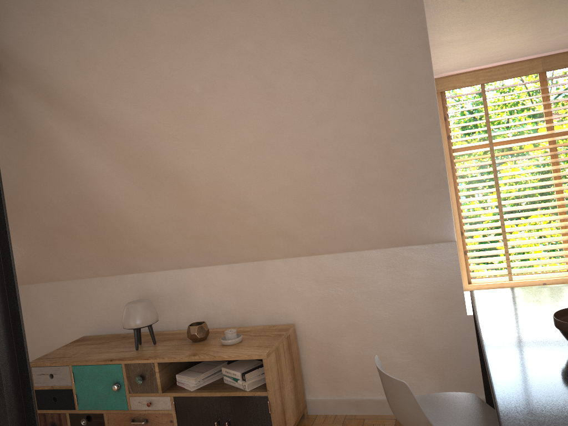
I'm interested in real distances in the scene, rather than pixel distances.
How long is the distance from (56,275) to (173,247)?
3.90 feet

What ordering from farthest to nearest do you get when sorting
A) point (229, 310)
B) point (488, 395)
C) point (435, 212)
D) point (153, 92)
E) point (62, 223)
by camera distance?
point (229, 310), point (62, 223), point (435, 212), point (488, 395), point (153, 92)

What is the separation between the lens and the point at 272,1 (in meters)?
1.83

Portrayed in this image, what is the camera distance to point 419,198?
272 cm

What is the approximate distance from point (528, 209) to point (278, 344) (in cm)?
201

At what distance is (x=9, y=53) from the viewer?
2.13 meters

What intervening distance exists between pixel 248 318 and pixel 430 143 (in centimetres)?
185

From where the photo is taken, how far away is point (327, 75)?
209 cm

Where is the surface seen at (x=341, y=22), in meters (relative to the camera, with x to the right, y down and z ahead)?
(0.22, -0.65, 1.88)

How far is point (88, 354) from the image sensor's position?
336cm

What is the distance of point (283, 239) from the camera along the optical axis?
3174 millimetres

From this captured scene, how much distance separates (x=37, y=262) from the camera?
3.73 metres

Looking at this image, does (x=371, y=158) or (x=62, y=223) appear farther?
(x=62, y=223)

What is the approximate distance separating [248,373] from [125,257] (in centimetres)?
130

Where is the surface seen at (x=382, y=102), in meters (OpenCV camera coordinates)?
(0.44, -0.40, 2.18)

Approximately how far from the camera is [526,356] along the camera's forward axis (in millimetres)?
1554

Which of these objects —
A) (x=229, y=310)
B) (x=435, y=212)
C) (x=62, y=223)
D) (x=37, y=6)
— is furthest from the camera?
(x=229, y=310)

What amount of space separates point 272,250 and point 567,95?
2.30m

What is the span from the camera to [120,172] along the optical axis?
2.75 m

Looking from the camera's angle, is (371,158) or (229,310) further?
(229,310)

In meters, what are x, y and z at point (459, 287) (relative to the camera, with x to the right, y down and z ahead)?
(1.08, 0.59, 3.03)

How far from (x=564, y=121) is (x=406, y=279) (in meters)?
1.59

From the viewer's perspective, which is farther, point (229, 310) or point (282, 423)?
point (229, 310)
